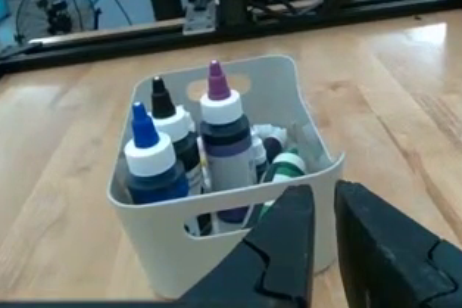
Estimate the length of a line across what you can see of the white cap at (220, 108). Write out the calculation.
Real span ≈ 2.5 cm
Edges: (202, 110), (240, 106)
Span in pixels = √((240 - 202)² + (110 - 106)²) = 38 px
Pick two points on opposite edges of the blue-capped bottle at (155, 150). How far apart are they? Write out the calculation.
Real span ≈ 2.7 cm
Edges: (126, 158), (173, 146)
Span in pixels = √((173 - 126)² + (158 - 146)²) = 49 px
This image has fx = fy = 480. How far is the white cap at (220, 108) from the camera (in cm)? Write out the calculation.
Distance from the camera = focal length · real span / span in pixels = 480 · 2.5 / 38 = 31.6 cm
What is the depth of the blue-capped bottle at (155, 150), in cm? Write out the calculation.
Distance from the camera = focal length · real span / span in pixels = 480 · 2.7 / 49 = 26.4 cm
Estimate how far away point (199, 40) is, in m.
0.73
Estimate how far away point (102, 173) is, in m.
0.44
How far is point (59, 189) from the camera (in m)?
0.43
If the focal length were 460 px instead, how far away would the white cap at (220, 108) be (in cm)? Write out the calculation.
Distance from the camera = focal length · real span / span in pixels = 460 · 2.5 / 38 = 30.3 cm
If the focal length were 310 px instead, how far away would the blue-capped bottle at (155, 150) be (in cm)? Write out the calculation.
Distance from the camera = focal length · real span / span in pixels = 310 · 2.7 / 49 = 17.1 cm
